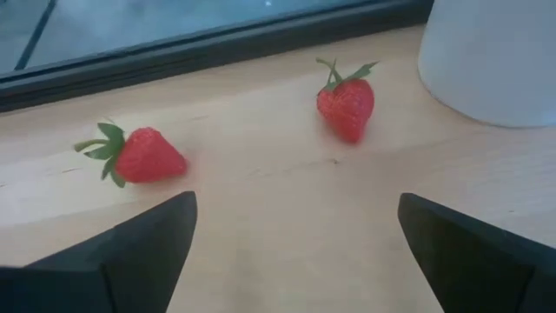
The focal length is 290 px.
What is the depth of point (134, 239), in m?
0.068
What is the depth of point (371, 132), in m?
0.168
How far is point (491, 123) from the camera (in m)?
0.158
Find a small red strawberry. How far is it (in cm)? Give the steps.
Position in the image: (346, 96)
Opposite edges: (317, 99), (374, 103)
Apparent size = √((374 - 317)² + (103 - 99)²) = 57 px
Physical size ≈ 3.1 cm
Depth = focal length × physical size / apparent size = 290 × 3.1 / 57 = 15.8 cm
